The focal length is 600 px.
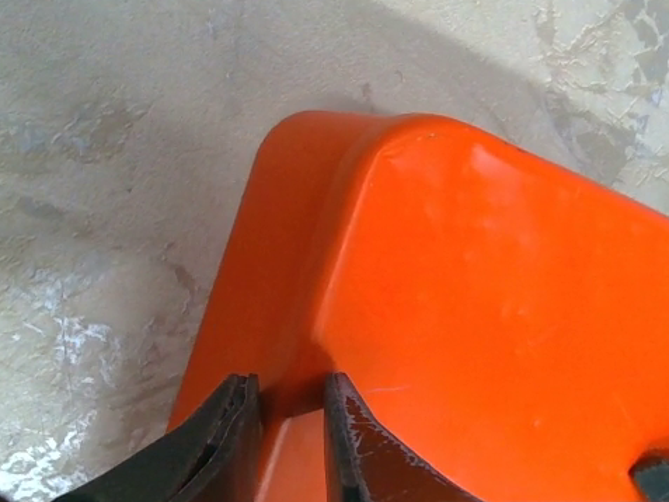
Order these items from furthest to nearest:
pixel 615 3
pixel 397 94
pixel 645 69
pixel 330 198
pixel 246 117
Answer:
pixel 645 69 → pixel 615 3 → pixel 397 94 → pixel 246 117 → pixel 330 198

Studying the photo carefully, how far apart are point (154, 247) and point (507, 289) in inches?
4.11

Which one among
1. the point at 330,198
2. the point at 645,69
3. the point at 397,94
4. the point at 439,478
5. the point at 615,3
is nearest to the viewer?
the point at 439,478

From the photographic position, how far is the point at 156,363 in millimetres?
192

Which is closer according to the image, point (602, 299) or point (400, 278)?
point (400, 278)

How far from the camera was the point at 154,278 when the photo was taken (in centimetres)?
18.6

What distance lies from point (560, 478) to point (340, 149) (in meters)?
0.135

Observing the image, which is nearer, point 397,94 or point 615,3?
point 397,94

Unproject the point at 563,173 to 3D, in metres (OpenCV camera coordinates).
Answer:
(0.062, -0.021, 0.165)

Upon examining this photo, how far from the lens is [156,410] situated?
19.6 centimetres

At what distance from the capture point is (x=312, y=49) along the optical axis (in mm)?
198

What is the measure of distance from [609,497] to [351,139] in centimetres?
16.5

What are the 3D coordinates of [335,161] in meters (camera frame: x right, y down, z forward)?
(0.000, -0.022, 0.149)

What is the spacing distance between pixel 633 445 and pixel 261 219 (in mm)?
154

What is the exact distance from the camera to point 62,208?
167 mm

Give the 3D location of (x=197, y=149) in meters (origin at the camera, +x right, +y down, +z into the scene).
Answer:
(-0.042, -0.031, 0.184)

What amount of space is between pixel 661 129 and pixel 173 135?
0.255 metres

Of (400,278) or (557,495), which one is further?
(557,495)

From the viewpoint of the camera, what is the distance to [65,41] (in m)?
0.159

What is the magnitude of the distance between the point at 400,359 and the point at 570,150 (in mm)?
169

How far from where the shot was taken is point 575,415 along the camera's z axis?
0.194 metres

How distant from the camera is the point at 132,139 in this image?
173 mm

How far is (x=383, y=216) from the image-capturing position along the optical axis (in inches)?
5.60
